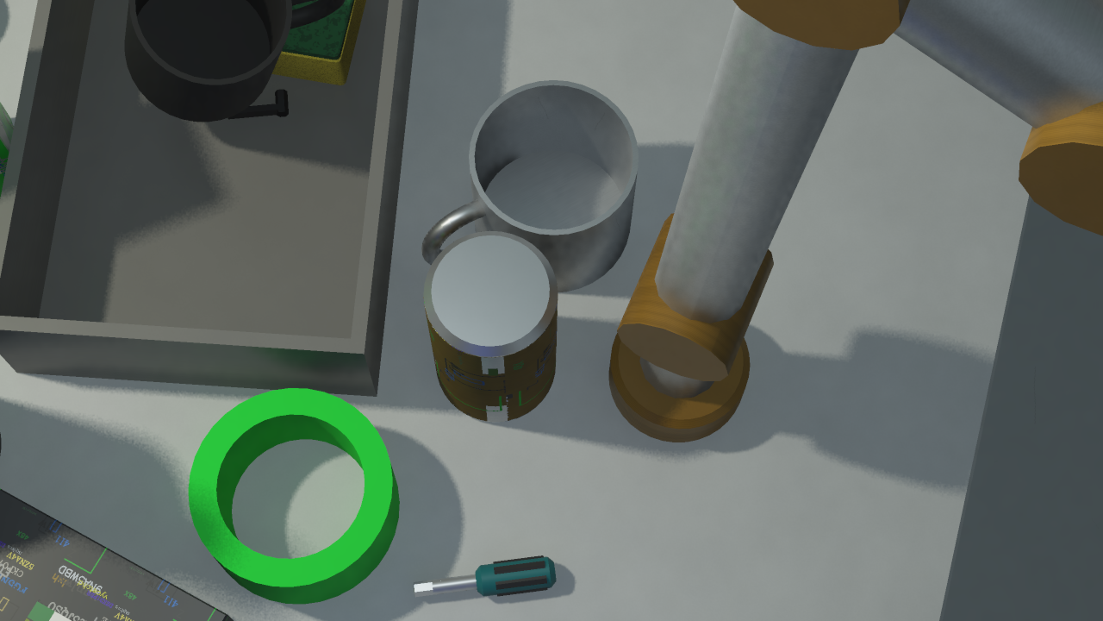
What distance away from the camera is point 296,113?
1.02 metres

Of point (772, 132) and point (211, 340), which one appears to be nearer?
point (772, 132)

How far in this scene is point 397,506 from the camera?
3.071 feet

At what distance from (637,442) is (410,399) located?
0.13 meters

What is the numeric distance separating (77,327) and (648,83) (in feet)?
1.17

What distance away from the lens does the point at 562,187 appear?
39.63 inches

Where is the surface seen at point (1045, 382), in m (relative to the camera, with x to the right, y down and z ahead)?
(0.485, 0.071, 1.721)

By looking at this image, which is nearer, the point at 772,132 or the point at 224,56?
the point at 772,132

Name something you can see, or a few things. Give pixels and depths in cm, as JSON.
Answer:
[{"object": "hex key", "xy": [267, 109], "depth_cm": 101.6}]

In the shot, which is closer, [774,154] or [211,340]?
[774,154]

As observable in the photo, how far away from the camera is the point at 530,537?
0.94m

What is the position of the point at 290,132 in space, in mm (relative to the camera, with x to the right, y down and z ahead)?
(-151, -103, 1018)

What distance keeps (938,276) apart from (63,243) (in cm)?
49.6

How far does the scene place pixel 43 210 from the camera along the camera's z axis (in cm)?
97.5

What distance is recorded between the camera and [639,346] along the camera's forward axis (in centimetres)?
85.0

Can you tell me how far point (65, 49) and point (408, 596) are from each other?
36.6cm

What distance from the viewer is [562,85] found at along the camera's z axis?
93.7 cm

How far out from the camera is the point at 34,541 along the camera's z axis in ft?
2.88
